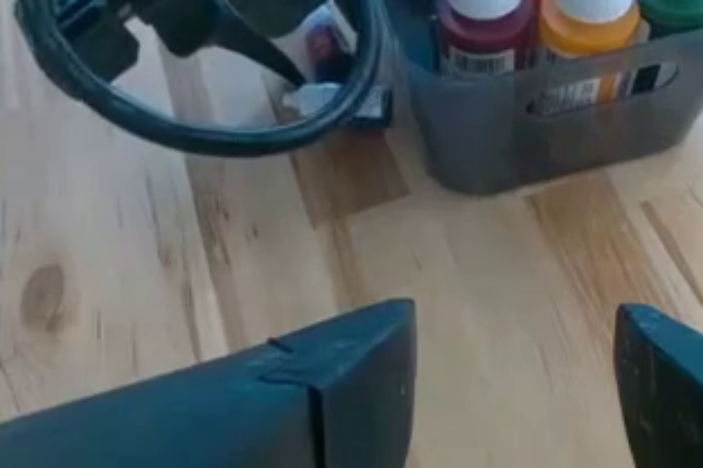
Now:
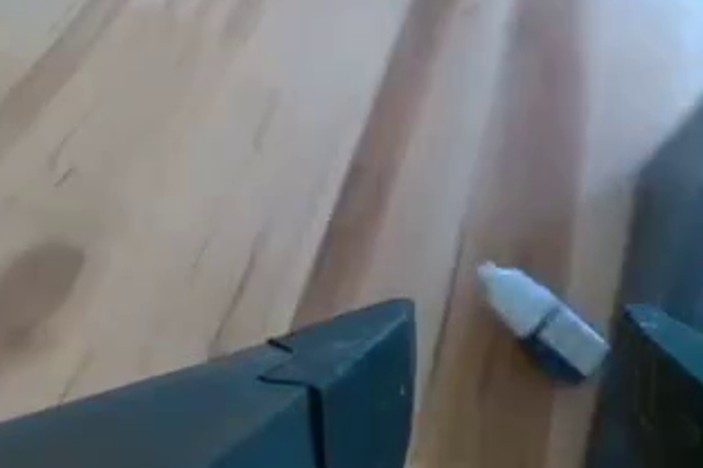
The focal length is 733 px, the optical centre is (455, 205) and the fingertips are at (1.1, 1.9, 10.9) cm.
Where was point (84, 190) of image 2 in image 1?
[33, 234]
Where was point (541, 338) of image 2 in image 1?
[359, 116]
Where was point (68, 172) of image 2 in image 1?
[17, 233]
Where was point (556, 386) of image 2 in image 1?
[383, 134]
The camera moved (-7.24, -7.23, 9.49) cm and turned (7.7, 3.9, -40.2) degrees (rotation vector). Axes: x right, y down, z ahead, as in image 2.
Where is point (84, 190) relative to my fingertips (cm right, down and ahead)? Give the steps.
Same point in image 1: (33, 234)
Lens distortion: small
With the camera's turn undone = (33, 234) rotated by (-7.7, -3.9, 40.2) degrees = (25, 22)
Parallax in y = 22 - 190 = -168 px
Pixels from centre = 22 - 205 = -183 px
Depth = (focal length * move down - pixels from centre * move ahead) / parallax = (733 * (-7.23) - (-183) * 9.49) / (-168) = (-5299.59 - (-1736.67)) / (-168) = -3562.92 / (-168) = 21.2 cm
Right of the camera = (x - centre x) * depth / focal length = (84 - 455) * 21.2 / 733 = -10.7 cm
Down from the camera = (y - centre y) * depth / focal length = (190 - 205) * 21.2 / 733 = -0.4 cm
From the fingertips = (right, down, depth) - fingertips = (-10.7, -0.4, 21.2) - (1.1, 1.9, 10.9) = (-11.8, -2.3, 10.3) cm
Between the fingers? no
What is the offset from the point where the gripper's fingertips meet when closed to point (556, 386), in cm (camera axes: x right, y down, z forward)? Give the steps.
Same point in image 1: (383, 134)
Lens distortion: small
With the camera's turn undone = (383, 134) rotated by (-7.7, -3.9, 40.2) degrees = (367, 178)
Parallax in y = 178 - 386 = -208 px
Pixels from centre = 178 - 205 = -27 px
Depth = (focal length * move down - pixels from centre * move ahead) / parallax = (733 * (-7.23) - (-27) * 9.49) / (-208) = (-5299.59 - (-256.23)) / (-208) = -5043.36 / (-208) = 24.2 cm
Right of the camera = (x - centre x) * depth / focal length = (556 - 455) * 24.2 / 733 = 3.3 cm
Down from the camera = (y - centre y) * depth / focal length = (386 - 205) * 24.2 / 733 = 6.0 cm
From the fingertips = (right, down, depth) - fingertips = (3.3, 6.0, 24.2) - (1.1, 1.9, 10.9) = (2.2, 4.1, 13.3) cm
Between the fingers? no
